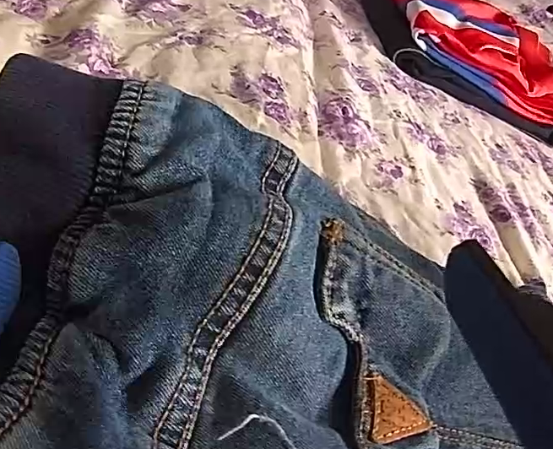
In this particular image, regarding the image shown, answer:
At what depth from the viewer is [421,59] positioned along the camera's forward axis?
49.1 centimetres

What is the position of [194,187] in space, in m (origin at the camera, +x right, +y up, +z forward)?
(-0.020, 0.009, 0.127)

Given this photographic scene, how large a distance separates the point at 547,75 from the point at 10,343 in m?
0.614

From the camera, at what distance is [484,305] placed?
0.099 m

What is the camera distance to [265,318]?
0.126m

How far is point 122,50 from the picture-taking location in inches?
9.86

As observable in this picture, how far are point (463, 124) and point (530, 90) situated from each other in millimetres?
153

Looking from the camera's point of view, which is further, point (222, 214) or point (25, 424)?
point (222, 214)

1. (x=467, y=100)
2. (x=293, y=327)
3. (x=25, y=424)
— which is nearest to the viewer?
(x=25, y=424)

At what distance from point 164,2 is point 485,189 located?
266mm

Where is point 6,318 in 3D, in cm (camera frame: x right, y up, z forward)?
(-5.5, -2.2, 9.7)

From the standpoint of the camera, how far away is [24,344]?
9.9cm

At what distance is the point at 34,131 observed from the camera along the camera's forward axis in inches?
4.63

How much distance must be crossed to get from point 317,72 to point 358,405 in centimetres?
29.5

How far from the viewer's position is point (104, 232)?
11.1 centimetres

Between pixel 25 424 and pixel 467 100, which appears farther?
pixel 467 100

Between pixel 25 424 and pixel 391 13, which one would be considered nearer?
pixel 25 424

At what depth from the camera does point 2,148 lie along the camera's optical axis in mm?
115

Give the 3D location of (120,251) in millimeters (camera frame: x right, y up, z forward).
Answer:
(-34, -7, 111)

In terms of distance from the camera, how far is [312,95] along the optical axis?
320 millimetres

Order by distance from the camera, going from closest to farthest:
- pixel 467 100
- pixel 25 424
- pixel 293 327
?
pixel 25 424, pixel 293 327, pixel 467 100

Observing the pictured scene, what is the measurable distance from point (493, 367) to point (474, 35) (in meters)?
0.530

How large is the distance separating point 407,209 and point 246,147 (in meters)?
0.162
